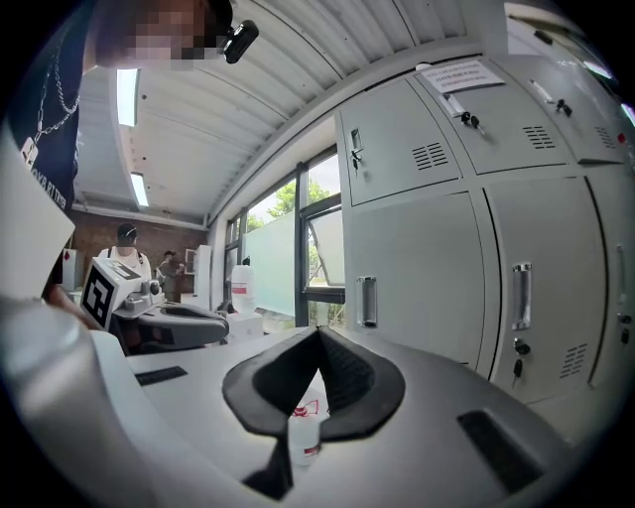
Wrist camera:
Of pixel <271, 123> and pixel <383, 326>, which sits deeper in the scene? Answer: pixel <271, 123>
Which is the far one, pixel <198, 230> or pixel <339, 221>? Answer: pixel <198, 230>
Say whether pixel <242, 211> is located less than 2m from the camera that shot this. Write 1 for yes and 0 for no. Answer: 0
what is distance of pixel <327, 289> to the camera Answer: 1.29m
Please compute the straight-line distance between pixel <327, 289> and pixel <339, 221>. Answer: 0.63m
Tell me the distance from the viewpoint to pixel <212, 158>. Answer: 1.75m
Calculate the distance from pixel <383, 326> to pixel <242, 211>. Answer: 3.24m
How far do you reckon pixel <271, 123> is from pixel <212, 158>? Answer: 1.10m
